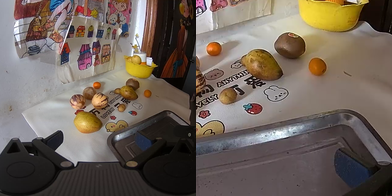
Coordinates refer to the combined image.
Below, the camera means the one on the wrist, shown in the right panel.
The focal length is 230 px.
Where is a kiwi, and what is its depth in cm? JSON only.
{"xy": [289, 45], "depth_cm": 46.2}
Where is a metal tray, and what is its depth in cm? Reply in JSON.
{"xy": [288, 128], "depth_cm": 32.2}
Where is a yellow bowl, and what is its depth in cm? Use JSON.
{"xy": [331, 14], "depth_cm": 52.5}
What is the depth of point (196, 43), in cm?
53.2
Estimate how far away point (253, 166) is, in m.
0.284
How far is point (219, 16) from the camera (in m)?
0.527
